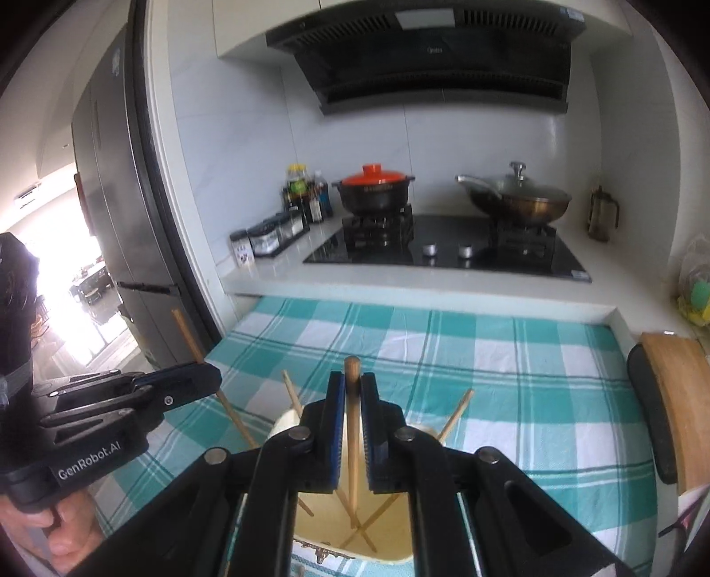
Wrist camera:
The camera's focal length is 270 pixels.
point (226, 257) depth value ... 78 centimeters
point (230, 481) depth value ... 6 centimeters
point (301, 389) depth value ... 44 centimeters
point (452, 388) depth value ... 40 centimeters
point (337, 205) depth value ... 111 centimeters
